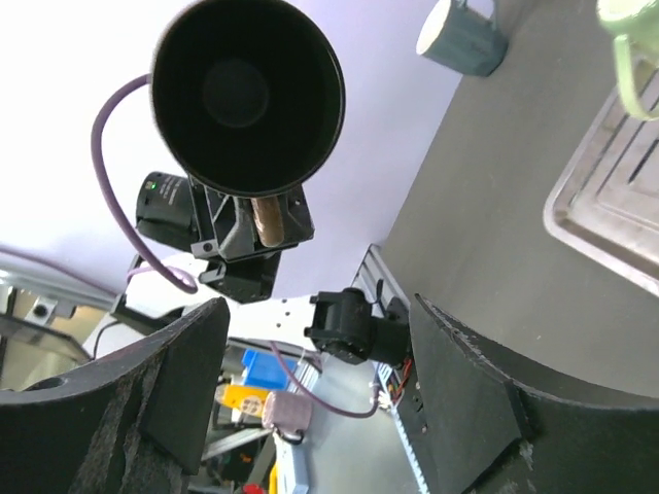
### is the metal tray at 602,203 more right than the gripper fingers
yes

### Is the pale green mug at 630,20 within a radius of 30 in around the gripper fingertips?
yes

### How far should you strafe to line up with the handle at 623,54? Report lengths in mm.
My estimate is 223 mm right.

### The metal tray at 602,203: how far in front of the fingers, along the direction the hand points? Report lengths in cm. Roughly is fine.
Approximately 18 cm.

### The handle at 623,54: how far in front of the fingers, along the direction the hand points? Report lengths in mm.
Roughly 221 mm ahead of the tips.

